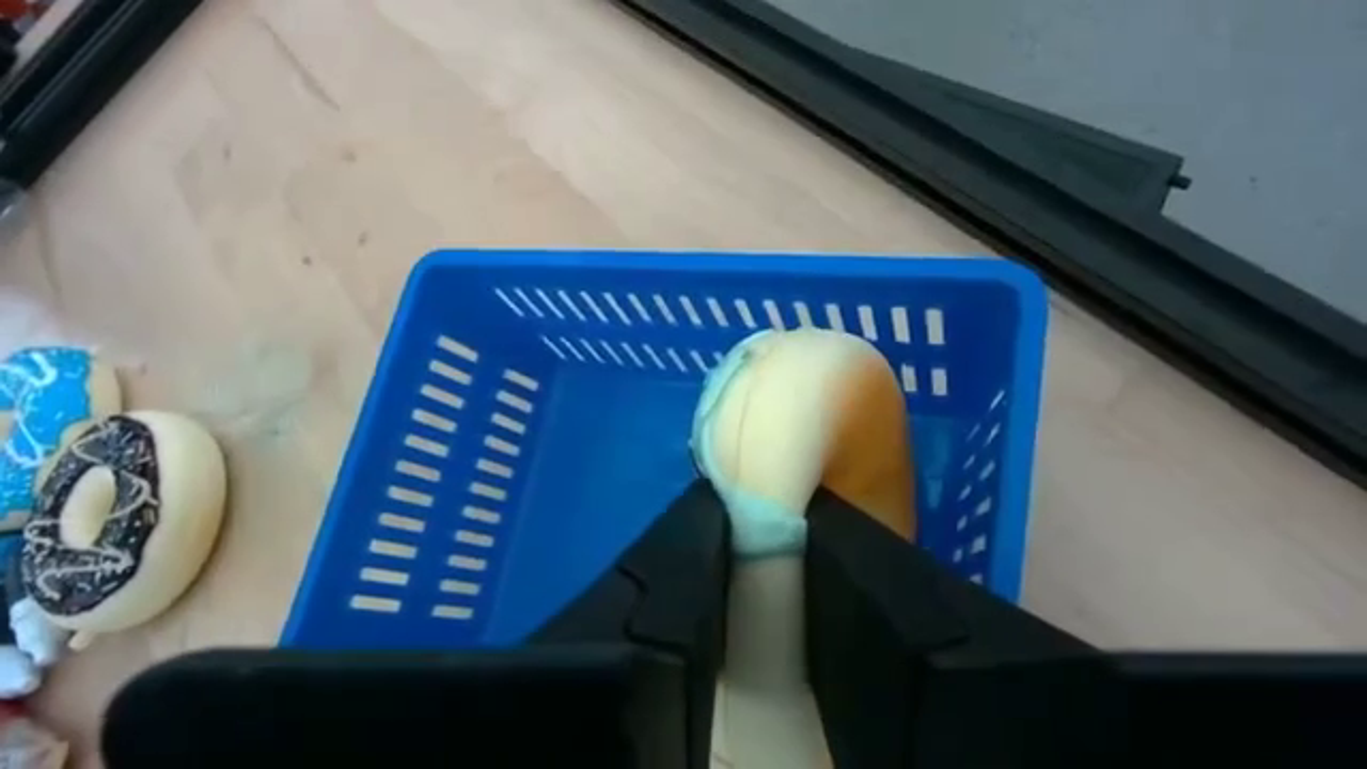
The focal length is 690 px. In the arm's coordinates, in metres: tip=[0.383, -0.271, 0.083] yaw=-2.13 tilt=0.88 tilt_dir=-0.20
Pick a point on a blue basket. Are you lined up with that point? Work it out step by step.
Blue basket: at (515, 466)
Spot straight below the gripper: (752, 506)
Gap right in the image ≈ -0.092 m
Gap up in the image ≈ 0.037 m
Image right, in the arm's axes = (cos(yaw), sin(yaw)) = (cos(-2.13), sin(-2.13)) = (-0.531, -0.848)
Image up, in the arm's axes = (-sin(yaw), cos(yaw)) = (0.848, -0.531)
Move = gap right * image right + gap up * image up = -0.092 * (-0.531, -0.848) + 0.037 * (0.848, -0.531) = (0.080, 0.058) m
New position = tip + move = (0.383, -0.271) + (0.080, 0.058) = (0.463, -0.213) m
Distance to move = sqrt(0.080^2 + 0.058^2) = 0.099 m
Lined up (within 0.02 m)? 0.099 >= 0.02, so no
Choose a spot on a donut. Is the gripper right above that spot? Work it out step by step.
Donut: at (120, 532)
Spot straight below the gripper: (752, 506)
Gap right in the image ≈ -0.242 m
Gap up in the image ≈ 0.025 m (measured in the arm's xy plane; from this camera angle, the point appears below the landing spot)
Image right, in the arm's axes = (cos(yaw), sin(yaw)) = (cos(-2.13), sin(-2.13)) = (-0.531, -0.848)
Image up, in the arm's axes = (-sin(yaw), cos(yaw)) = (0.848, -0.531)
Move = gap right * image right + gap up * image up = -0.242 * (-0.531, -0.848) + 0.025 * (0.848, -0.531) = (0.150, 0.192) m
New position = tip + move = (0.383, -0.271) + (0.150, 0.192) = (0.533, -0.079) m
Distance to move = sqrt(0.150^2 + 0.192^2) = 0.244 m
Lined up (within 0.02 m)? 0.244 >= 0.02, so no
